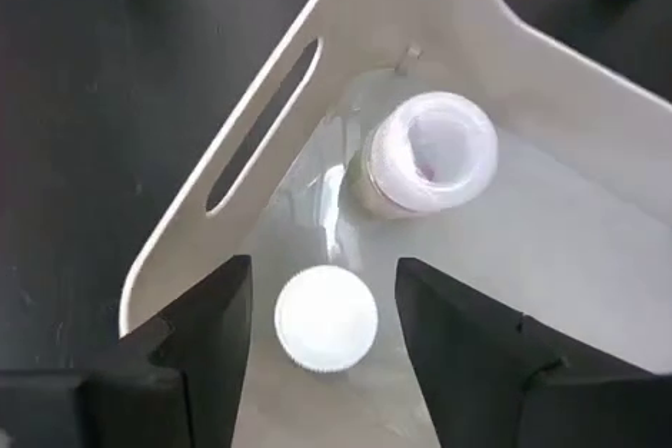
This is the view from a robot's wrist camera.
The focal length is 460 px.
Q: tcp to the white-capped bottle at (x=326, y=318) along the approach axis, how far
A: 0.6 centimetres
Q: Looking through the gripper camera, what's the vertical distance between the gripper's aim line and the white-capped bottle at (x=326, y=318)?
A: Down: 1.6 centimetres
